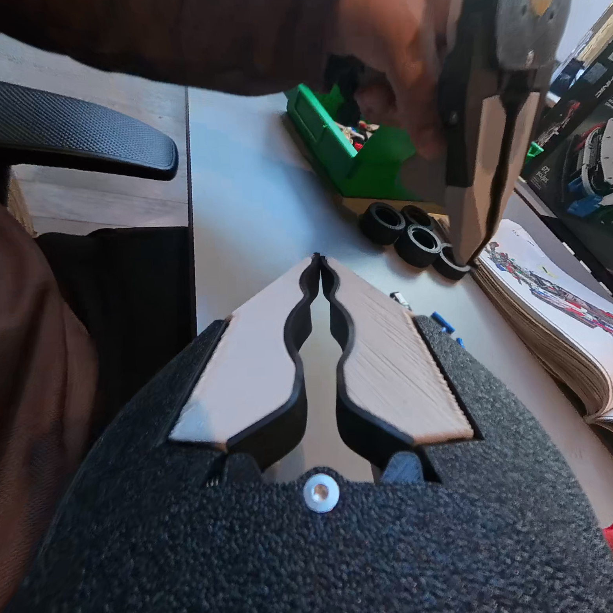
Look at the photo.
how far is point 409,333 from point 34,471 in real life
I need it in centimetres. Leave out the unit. 18
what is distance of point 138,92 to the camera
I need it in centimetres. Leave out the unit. 160
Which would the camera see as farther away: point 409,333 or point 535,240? point 535,240
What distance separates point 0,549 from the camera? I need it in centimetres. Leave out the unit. 14
